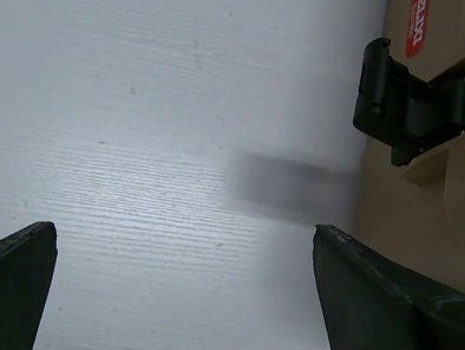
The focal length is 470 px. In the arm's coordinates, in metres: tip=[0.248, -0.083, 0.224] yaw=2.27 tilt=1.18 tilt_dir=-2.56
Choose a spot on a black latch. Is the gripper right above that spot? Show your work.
Black latch: pixel (408, 112)
Where the gripper would land: (120, 281)
Error right in the image ≈ 0.147 m
Error up in the image ≈ 0.086 m
Image right, in the arm's axes = (cos(yaw), sin(yaw)) = (cos(2.27), sin(2.27)) = (-0.644, 0.765)
Image up, in the arm's axes = (-sin(yaw), cos(yaw)) = (-0.765, -0.644)
Move = error right · image right + error up · image up = 0.147 · (-0.644, 0.765) + 0.086 · (-0.765, -0.644) = (-0.160, 0.057) m
Target = tip + move = (0.248, -0.083) + (-0.160, 0.057) = (0.088, -0.026) m
Distance to move = √((-0.160)² + 0.057²) = 0.170 m
Lined up (within 0.02 m)? 0.170 ≥ 0.02, so no
